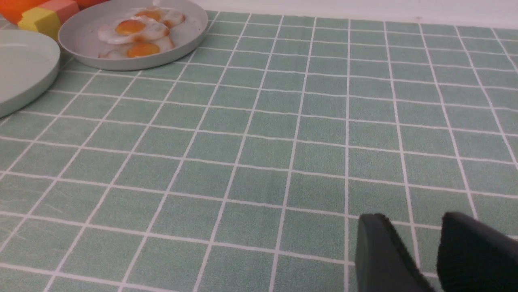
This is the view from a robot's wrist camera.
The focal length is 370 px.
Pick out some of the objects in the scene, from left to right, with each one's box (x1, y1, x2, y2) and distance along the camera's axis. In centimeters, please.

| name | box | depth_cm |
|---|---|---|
| white plate | [0, 30, 60, 117] | 44.3 |
| yellow pink sponge block | [18, 7, 61, 41] | 46.9 |
| white plate | [58, 0, 208, 71] | 47.8 |
| fried egg | [98, 36, 175, 59] | 45.9 |
| fried egg | [98, 16, 170, 45] | 47.1 |
| fried egg | [134, 6, 186, 28] | 51.3 |

